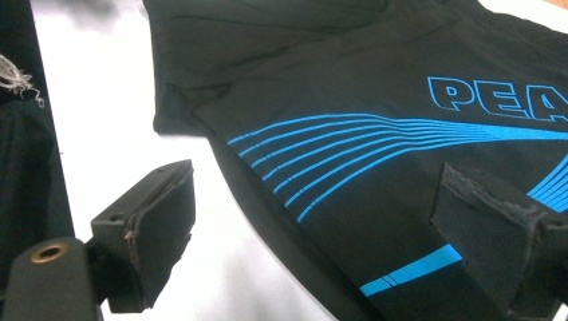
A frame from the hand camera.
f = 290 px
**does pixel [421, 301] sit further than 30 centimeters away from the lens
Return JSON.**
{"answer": false}

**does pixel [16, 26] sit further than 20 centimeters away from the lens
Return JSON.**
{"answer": true}

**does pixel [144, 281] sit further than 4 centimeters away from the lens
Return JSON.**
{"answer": true}

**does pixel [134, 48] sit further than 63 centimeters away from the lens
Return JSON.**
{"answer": false}

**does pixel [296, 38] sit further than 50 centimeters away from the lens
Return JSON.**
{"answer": false}

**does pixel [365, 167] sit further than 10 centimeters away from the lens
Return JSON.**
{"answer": true}

